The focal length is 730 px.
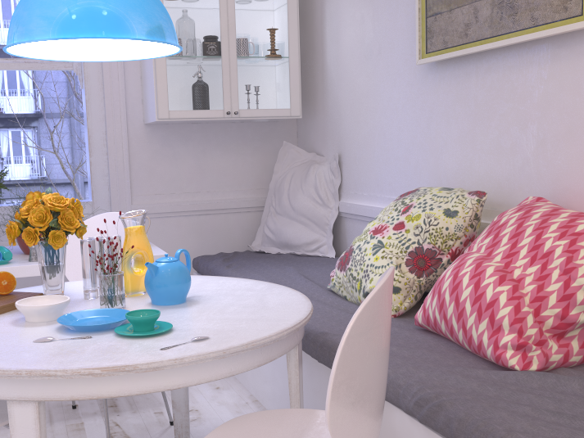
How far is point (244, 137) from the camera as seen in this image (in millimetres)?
4390

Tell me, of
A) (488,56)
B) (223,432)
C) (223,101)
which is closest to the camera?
(223,432)

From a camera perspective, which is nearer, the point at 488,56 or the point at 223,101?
the point at 488,56

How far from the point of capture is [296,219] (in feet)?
13.3

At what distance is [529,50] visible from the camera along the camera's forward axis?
8.11 ft

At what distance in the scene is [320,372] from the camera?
2412 millimetres

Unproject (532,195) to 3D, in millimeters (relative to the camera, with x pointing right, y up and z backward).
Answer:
(819, 80, -2499)

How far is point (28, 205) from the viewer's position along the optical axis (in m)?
2.21

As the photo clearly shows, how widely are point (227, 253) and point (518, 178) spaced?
2004 mm

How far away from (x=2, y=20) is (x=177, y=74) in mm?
1064

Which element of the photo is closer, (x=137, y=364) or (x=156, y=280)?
(x=137, y=364)

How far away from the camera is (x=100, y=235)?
2929 mm

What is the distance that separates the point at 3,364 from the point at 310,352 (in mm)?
1054

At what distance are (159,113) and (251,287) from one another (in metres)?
1.73

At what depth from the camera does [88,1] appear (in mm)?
2122

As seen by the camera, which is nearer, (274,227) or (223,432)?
(223,432)

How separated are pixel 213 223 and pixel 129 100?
868 millimetres

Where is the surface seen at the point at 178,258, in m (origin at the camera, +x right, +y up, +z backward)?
(-0.35, -0.12, -2.20)

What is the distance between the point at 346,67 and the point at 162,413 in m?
1.97

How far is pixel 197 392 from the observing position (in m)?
3.23

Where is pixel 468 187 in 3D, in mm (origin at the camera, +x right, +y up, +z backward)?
(686, 123, -2844)

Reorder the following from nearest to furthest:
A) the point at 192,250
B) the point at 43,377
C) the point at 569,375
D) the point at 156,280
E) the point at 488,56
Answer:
the point at 43,377
the point at 569,375
the point at 156,280
the point at 488,56
the point at 192,250

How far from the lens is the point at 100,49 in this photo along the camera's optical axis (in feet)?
8.62
